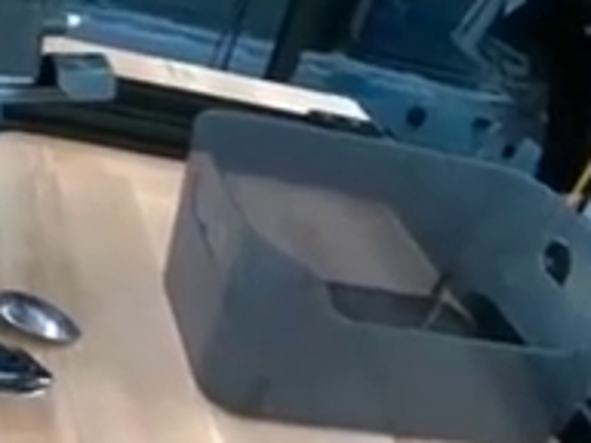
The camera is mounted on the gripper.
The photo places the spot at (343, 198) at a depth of 21.9 inches.
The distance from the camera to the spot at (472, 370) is 17.3 inches.
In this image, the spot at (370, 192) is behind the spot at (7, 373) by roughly 7.3 inches.
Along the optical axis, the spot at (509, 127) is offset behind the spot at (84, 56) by 127.5 inches.
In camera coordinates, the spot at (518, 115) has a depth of 144.7 inches.
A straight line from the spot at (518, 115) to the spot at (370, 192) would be 126.3 inches long.
